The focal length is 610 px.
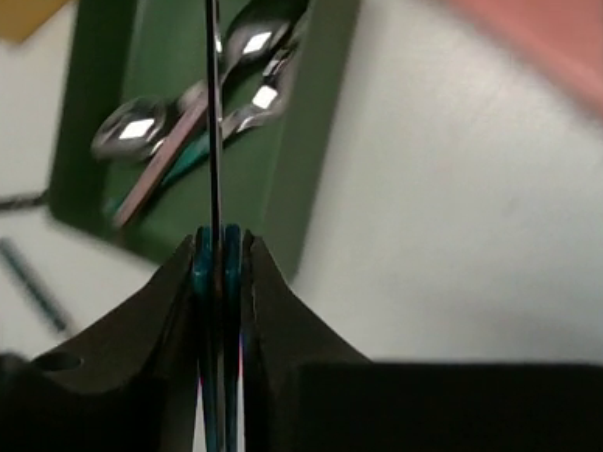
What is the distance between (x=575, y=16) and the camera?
0.31m

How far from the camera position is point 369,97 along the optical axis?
0.36 metres

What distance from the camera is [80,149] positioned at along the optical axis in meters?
0.43

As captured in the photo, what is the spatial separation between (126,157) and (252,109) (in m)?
0.11

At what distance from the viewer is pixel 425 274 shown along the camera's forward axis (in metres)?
0.36

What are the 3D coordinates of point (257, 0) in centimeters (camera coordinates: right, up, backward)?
(-2.9, 14.6, -38.3)

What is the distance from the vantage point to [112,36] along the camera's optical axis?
1.409 ft

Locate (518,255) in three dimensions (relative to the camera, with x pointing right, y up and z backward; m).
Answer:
(0.114, -0.015, -0.333)

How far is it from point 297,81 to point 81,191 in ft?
0.69

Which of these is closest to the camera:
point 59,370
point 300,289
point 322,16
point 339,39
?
point 59,370

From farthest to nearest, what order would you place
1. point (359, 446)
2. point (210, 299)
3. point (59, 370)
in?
point (210, 299)
point (59, 370)
point (359, 446)

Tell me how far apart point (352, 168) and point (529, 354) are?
0.462ft

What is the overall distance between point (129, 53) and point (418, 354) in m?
0.30

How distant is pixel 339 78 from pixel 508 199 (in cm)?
11.9

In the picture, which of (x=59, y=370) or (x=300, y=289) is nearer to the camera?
(x=59, y=370)

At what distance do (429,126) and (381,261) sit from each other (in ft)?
0.28

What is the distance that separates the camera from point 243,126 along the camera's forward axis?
40.3 centimetres

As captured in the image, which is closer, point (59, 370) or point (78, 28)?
point (59, 370)

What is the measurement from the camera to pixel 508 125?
329 mm

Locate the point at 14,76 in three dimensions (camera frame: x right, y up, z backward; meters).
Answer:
(-0.259, 0.134, -0.522)

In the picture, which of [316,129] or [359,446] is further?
[316,129]

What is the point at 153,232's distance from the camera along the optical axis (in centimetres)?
45.0

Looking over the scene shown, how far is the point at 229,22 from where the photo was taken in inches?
16.08
